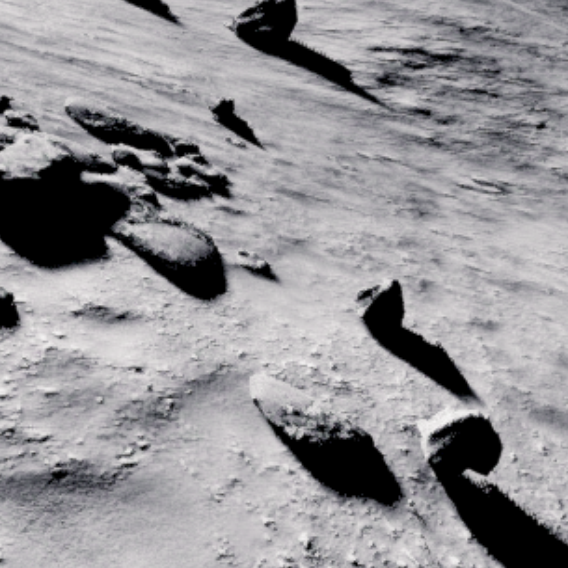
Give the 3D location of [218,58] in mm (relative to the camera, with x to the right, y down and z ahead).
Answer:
(-2425, -8185, 20792)

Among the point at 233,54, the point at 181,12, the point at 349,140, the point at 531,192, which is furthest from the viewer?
the point at 181,12

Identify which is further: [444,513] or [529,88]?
[529,88]

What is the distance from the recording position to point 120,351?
499cm

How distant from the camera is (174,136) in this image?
36.9 ft

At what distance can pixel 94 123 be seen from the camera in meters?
9.82

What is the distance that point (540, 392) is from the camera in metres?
8.00

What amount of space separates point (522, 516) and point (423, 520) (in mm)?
1169

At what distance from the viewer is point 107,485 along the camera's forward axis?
378cm

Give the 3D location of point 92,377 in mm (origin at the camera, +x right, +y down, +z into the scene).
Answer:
(-1510, 709, 4547)

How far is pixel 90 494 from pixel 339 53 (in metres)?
27.0

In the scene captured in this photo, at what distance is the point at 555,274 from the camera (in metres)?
13.2

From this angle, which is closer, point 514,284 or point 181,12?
point 514,284

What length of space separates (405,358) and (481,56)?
31.2 m

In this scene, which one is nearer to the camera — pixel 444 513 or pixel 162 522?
pixel 162 522

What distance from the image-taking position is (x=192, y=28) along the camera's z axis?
79.1ft

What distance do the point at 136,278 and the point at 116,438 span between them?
2.43m

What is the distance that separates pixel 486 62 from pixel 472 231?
2298 centimetres

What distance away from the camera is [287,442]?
16.2ft

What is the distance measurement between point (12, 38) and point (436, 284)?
37.7 feet

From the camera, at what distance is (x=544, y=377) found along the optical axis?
846 cm

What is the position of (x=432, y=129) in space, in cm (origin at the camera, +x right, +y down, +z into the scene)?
(517, -561, 2168)

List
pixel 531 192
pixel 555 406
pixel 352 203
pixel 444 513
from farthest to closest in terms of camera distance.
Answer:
1. pixel 531 192
2. pixel 352 203
3. pixel 555 406
4. pixel 444 513
